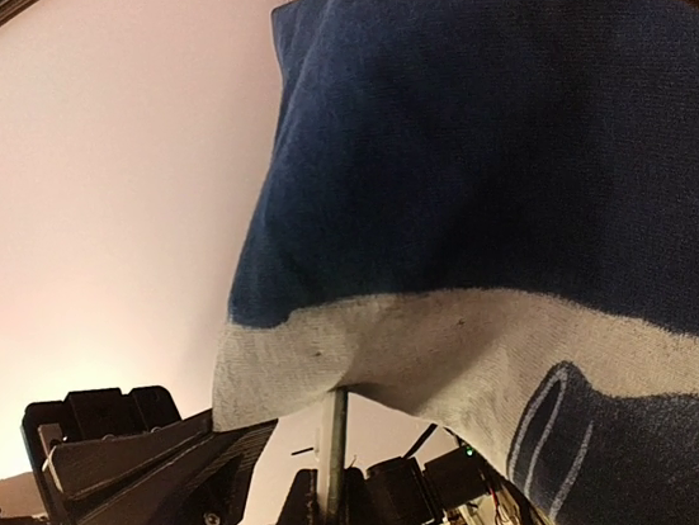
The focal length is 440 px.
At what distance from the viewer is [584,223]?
0.216 ft

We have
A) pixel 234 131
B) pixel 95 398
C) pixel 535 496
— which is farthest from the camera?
pixel 234 131

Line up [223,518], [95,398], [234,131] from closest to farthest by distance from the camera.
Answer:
[223,518]
[95,398]
[234,131]

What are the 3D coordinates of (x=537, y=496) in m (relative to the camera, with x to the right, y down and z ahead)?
(0.036, 0.044, 0.069)

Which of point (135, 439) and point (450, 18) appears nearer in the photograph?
point (450, 18)

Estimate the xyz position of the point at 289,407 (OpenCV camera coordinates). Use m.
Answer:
(-0.014, 0.035, 0.100)

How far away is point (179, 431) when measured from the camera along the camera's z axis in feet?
0.352

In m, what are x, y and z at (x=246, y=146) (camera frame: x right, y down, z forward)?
(-0.127, -0.145, 0.520)

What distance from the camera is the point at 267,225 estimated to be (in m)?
0.089

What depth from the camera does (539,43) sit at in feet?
0.204

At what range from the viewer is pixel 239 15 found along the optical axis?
1.599 ft

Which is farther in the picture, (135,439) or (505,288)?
(135,439)

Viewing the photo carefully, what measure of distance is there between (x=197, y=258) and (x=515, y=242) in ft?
1.699

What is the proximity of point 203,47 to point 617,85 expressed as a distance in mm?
553

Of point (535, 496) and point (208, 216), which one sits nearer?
point (535, 496)

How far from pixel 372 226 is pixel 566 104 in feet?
0.140

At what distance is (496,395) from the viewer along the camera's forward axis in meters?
0.082

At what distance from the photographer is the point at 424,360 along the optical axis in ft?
0.299

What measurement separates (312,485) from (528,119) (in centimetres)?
8.2

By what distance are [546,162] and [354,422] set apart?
615 millimetres

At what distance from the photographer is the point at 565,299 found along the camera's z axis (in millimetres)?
70

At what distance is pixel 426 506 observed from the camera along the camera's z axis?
1.279ft

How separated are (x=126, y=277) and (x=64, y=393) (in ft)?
0.757
